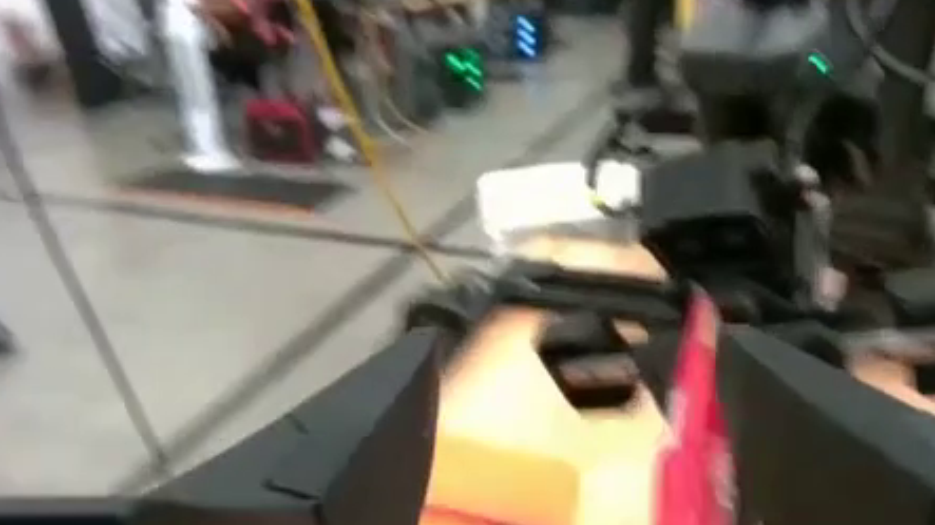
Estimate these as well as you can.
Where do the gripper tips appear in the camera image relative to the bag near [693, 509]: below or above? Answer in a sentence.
In the camera image, the gripper tips are above the bag near [693, 509].
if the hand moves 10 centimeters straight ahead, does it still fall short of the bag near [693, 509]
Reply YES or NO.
NO
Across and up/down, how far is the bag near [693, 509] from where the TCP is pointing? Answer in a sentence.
Aiming the tool tip at the bag near [693, 509] without moving forward requires 3.7 centimeters right and 7.4 centimeters down.
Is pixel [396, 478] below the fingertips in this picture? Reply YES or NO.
YES.
